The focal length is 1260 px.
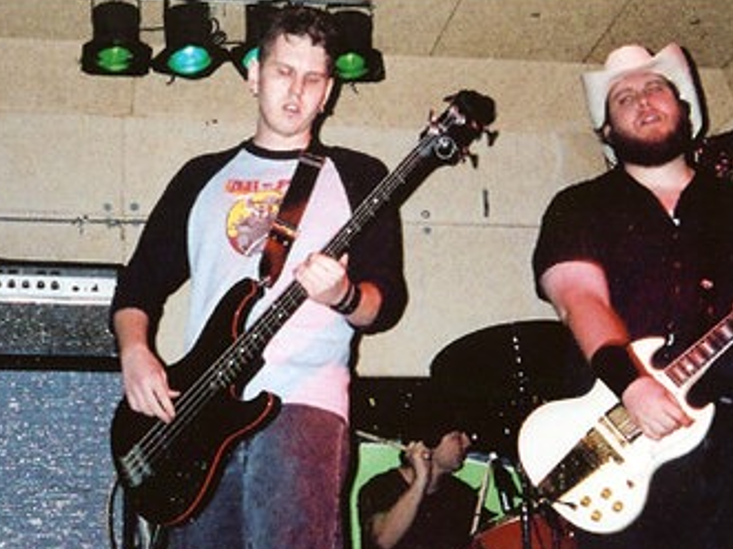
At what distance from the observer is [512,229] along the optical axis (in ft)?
21.2

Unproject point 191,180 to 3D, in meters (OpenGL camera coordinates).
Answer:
(-0.45, 0.24, -3.25)

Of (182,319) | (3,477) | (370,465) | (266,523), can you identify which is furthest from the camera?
(182,319)

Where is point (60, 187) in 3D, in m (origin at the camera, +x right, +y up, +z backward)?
(-1.48, 0.42, -6.16)

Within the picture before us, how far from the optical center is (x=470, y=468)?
4.63 metres

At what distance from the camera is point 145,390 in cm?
288

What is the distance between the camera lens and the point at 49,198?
613 centimetres

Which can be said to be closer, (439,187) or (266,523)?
(266,523)

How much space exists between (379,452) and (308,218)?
1.96 metres

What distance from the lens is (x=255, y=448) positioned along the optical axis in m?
2.70

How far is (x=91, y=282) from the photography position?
13.0 ft

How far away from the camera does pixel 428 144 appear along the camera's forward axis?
3185 mm

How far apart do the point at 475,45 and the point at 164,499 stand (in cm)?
402

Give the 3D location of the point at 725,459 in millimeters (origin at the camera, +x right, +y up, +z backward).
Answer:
(763, -393, -2667)

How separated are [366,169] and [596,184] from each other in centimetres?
59

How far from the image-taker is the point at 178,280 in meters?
3.21

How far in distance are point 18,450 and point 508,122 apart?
3613 millimetres

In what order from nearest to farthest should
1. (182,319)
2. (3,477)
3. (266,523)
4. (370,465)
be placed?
(266,523)
(3,477)
(370,465)
(182,319)

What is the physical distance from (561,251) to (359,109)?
3.50m

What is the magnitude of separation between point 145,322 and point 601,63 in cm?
406

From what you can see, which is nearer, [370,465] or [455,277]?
[370,465]

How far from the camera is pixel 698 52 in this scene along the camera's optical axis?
6439 mm

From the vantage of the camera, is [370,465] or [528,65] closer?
[370,465]
